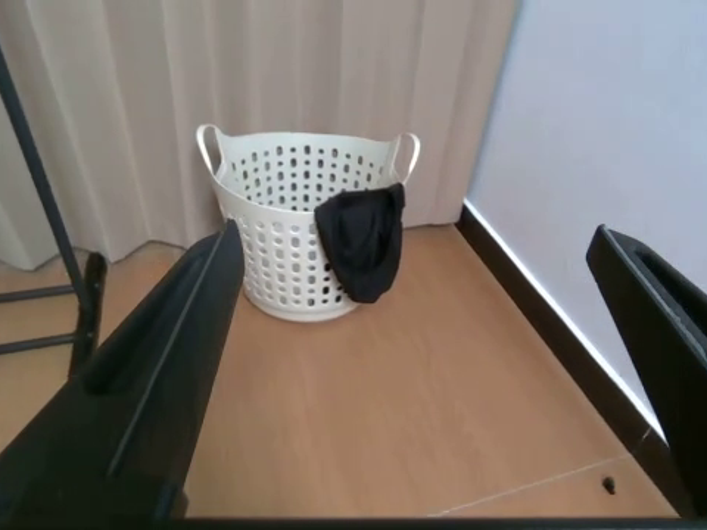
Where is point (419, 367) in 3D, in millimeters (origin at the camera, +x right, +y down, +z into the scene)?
(146, 225, 1046)

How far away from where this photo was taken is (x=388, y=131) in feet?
3.98

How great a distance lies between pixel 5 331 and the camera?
1040 millimetres

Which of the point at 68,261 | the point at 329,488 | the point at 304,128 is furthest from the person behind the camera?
the point at 304,128

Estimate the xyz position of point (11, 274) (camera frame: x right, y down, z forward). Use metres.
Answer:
(-0.805, 0.023, 1.162)

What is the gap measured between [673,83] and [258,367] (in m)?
0.93

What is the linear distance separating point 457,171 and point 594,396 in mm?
691

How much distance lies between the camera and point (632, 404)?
2.924 ft

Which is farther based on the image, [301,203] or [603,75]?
[301,203]

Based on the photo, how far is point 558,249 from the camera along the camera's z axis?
1.06 m

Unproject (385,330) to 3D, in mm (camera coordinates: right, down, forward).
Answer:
(77, 154, 1125)

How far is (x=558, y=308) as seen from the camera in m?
1.07

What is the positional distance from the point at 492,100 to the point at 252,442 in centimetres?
100.3

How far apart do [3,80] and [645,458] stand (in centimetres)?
127.7

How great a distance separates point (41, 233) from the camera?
3.758 ft

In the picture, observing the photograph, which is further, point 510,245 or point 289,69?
point 510,245

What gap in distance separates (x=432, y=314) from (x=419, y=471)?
41.7 centimetres

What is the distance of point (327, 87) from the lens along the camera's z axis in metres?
1.11

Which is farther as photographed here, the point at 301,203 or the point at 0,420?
the point at 301,203

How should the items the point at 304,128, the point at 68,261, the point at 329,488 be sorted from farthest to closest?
1. the point at 304,128
2. the point at 68,261
3. the point at 329,488

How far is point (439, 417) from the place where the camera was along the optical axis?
37.34 inches

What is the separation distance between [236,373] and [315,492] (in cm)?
30.3

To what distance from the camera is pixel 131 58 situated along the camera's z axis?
0.98m
